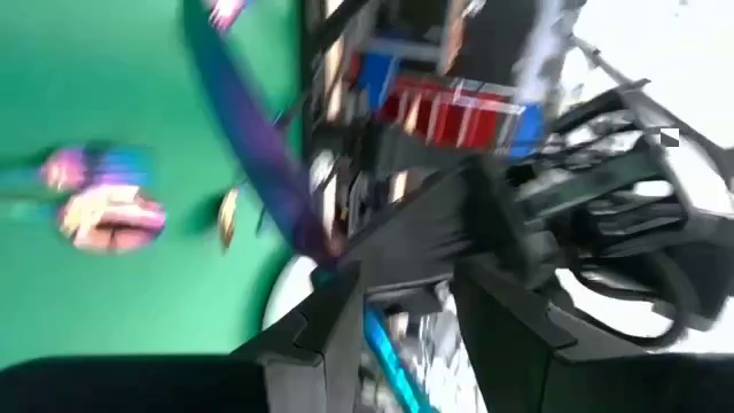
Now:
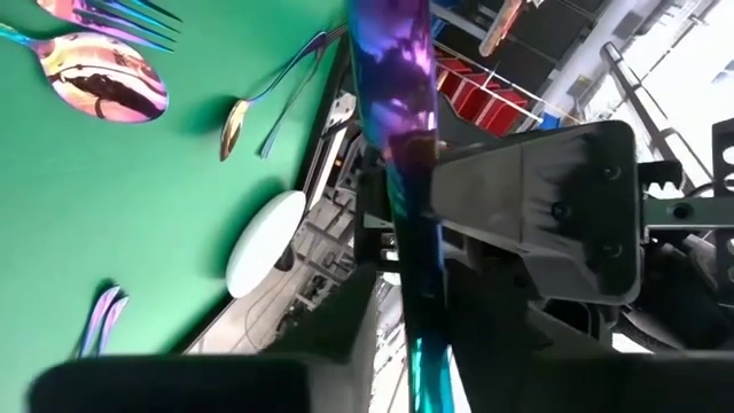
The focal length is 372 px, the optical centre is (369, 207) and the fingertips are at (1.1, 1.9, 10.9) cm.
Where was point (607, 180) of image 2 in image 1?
[493, 195]
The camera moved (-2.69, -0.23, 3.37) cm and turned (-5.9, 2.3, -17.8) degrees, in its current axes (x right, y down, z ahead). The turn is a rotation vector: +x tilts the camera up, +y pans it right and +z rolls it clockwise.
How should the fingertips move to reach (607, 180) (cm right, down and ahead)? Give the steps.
Same point in image 1: (493, 195)
Lens distortion: small
Without the rotation = (493, 195) rotated by (5.9, -2.3, 17.8) degrees = (481, 193)
Shift in x = 481 - 607 = -126 px
Pixels from centre = 481 - 369 = 112 px
Depth = (focal length · move right - pixels from centre · move ahead) / shift = (372 · (-2.69) - 112 · 3.37) / (-126) = (-1000.68 - 377.44) / (-126) = -1378.12 / (-126) = 10.9 cm
Right of the camera = (x - centre x) · depth / focal length = (607 - 369) · 10.9 / 372 = 7.0 cm
Down from the camera = (y - centre y) · depth / focal length = (180 - 207) · 10.9 / 372 = -0.8 cm
Offset = (right, down, depth) - fingertips = (7.0, -0.8, 10.9) - (1.1, 1.9, 10.9) = (5.9, -2.7, 0.0) cm
Between the fingers? no
